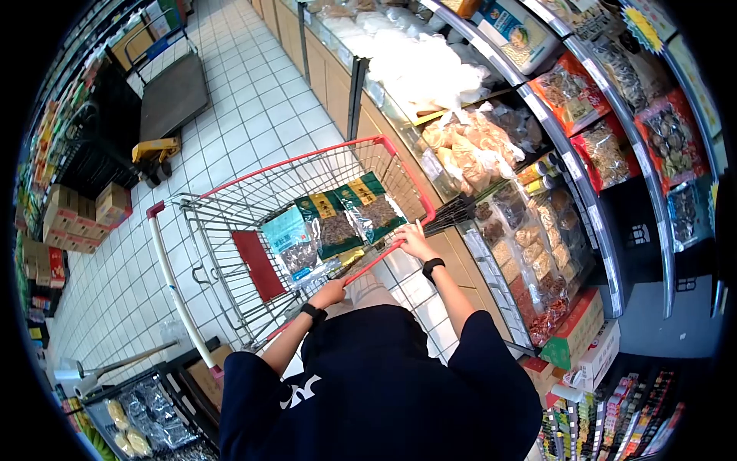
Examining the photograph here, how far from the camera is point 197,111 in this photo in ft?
5.047

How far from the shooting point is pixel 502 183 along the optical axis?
793 mm

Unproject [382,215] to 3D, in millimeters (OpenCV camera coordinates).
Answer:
(38, -49, 1003)

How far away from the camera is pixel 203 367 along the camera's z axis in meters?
0.824

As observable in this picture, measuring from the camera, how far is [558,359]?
28.92 inches

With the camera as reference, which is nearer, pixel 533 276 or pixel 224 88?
pixel 533 276

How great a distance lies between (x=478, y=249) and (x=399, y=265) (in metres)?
0.811

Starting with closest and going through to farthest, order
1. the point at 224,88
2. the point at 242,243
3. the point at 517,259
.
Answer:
the point at 242,243, the point at 517,259, the point at 224,88

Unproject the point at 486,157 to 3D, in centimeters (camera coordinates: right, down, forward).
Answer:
(39.0, -24.1, 72.9)

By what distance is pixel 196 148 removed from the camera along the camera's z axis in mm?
1470

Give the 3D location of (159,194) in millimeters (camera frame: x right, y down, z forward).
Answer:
(-1831, -278, 1373)

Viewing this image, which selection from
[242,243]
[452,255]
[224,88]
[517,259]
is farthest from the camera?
[224,88]

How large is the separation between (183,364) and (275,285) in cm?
76.5

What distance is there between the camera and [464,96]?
79.7 centimetres

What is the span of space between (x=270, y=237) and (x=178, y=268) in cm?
112.3

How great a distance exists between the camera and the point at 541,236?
83.3cm

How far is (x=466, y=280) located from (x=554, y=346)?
575 mm

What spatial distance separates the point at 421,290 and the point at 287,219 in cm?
99.5

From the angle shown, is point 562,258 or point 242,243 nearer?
point 242,243

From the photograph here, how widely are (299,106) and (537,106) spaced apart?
166.9 centimetres

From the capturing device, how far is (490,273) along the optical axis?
785 mm

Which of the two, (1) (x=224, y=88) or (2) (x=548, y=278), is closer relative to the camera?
(2) (x=548, y=278)

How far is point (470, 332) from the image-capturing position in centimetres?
36.7
